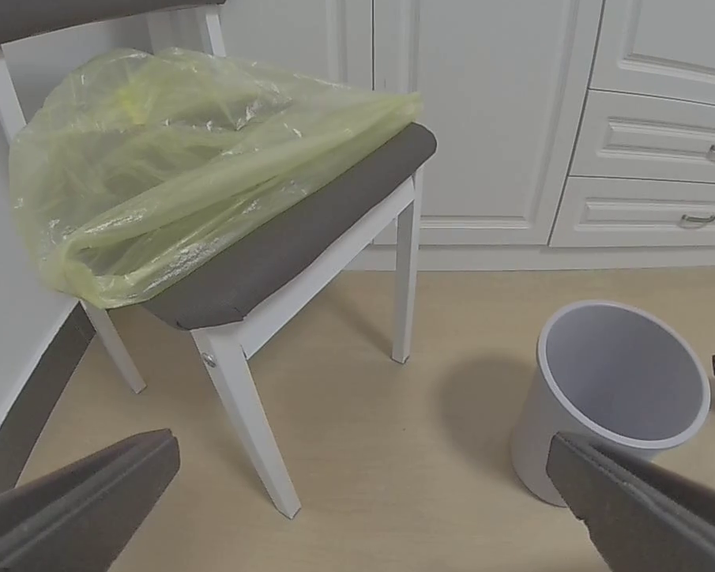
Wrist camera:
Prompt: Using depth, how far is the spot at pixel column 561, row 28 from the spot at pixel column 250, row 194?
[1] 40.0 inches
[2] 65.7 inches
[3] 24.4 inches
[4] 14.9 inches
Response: 3

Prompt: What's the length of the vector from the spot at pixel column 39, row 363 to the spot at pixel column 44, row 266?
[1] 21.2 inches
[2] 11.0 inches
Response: 1

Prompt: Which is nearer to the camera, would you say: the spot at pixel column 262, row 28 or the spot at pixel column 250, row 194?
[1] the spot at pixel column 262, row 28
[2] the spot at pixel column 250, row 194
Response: 2

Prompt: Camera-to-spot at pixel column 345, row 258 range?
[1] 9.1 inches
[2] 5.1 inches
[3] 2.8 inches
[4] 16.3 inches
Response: 4

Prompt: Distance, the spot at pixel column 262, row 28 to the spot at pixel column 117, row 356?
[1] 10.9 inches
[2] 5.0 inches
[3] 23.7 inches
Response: 3

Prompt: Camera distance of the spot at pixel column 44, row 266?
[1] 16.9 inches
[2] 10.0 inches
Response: 2

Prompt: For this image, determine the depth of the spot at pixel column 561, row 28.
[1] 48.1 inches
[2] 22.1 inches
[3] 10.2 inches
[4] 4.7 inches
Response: 2

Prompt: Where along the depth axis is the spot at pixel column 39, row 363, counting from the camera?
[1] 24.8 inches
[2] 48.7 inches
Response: 1

